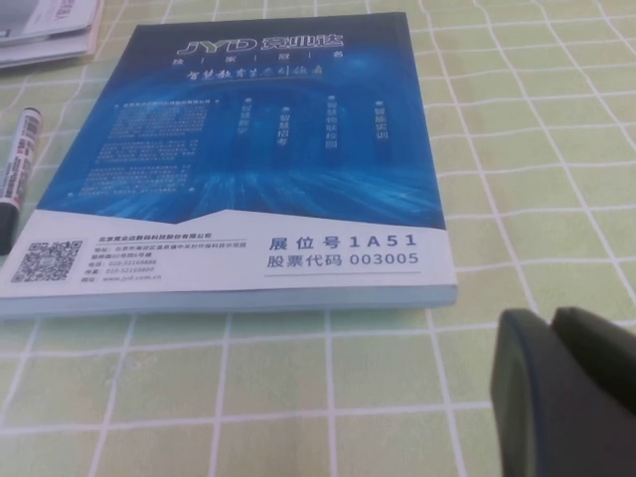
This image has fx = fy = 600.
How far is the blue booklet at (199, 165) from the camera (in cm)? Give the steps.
Physical span ≈ 21.0 cm
Edge pixels: (58, 169), (432, 159)
Apparent span = √((432 − 58)² + (169 − 159)²) = 374 px
Depth = focal length × physical span ÷ apparent span = 600 × 21.0 ÷ 374 = 33.7 cm
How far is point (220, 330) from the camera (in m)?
0.28
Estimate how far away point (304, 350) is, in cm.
27.4
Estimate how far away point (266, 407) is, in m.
0.25
